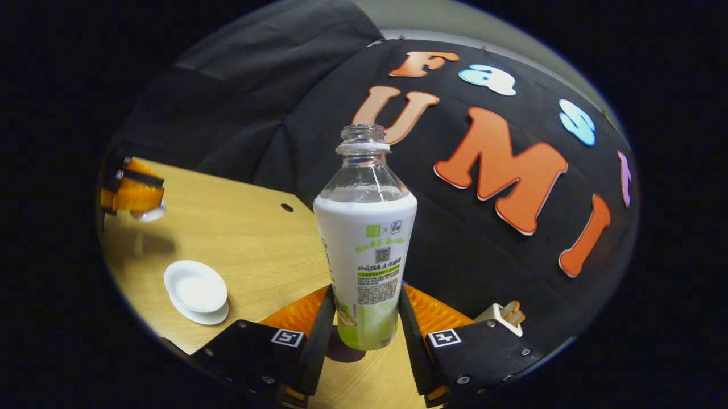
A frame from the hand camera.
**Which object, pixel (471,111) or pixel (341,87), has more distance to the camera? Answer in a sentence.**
For pixel (471,111) versus pixel (341,87), the deeper object is pixel (341,87).

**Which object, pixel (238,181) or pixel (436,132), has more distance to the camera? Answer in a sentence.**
For pixel (238,181) versus pixel (436,132), the deeper object is pixel (238,181).

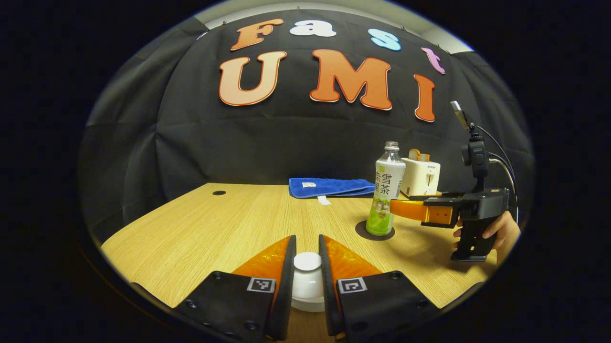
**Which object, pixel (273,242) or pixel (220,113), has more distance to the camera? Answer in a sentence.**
For pixel (273,242) versus pixel (220,113), the deeper object is pixel (220,113).

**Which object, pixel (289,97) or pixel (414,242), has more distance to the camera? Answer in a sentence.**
For pixel (289,97) versus pixel (414,242), the deeper object is pixel (289,97).

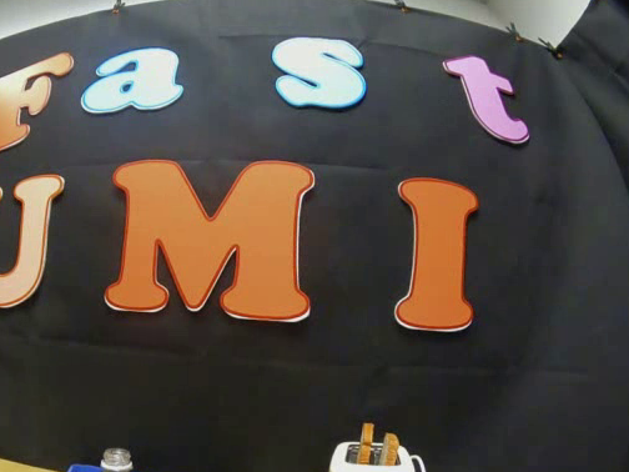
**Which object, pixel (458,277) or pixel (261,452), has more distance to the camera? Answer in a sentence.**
For pixel (458,277) versus pixel (261,452), the deeper object is pixel (458,277).

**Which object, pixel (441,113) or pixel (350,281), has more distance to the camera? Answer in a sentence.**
For pixel (441,113) versus pixel (350,281), the deeper object is pixel (441,113).

